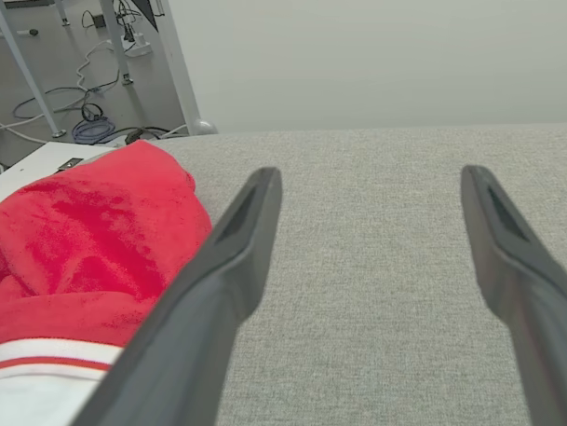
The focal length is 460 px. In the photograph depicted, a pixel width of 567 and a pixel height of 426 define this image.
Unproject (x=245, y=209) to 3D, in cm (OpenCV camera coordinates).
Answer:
(-0.8, -0.1, 9.5)

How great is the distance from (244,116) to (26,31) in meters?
2.072

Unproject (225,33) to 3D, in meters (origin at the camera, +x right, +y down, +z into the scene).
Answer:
(-0.087, -0.268, 0.669)

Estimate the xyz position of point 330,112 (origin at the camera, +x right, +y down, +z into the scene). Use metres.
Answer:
(0.075, -0.162, 0.719)

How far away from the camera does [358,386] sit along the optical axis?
0.810 feet

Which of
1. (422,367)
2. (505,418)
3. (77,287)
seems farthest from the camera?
(77,287)

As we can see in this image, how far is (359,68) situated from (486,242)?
0.621m

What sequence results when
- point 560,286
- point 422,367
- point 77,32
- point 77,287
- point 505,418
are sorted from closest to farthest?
point 560,286 → point 505,418 → point 422,367 → point 77,287 → point 77,32

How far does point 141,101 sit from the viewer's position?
154.7 cm

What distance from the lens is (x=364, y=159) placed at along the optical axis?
1.331 feet

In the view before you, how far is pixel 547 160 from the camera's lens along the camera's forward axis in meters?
0.362

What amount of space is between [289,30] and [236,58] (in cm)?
9.7

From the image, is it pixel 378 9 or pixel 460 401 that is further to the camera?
pixel 378 9

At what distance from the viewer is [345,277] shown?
30.0cm

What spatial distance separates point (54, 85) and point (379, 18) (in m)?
1.521

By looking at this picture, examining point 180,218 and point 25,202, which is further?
point 25,202

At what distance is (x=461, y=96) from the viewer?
651mm

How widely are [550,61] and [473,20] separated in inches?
5.20

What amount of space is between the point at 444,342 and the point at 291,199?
6.57 inches

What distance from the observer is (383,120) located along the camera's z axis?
70.8 cm

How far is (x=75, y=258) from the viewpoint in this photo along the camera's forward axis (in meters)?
0.302

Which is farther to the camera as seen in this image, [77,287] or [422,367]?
[77,287]

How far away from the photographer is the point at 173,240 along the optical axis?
28.3 centimetres
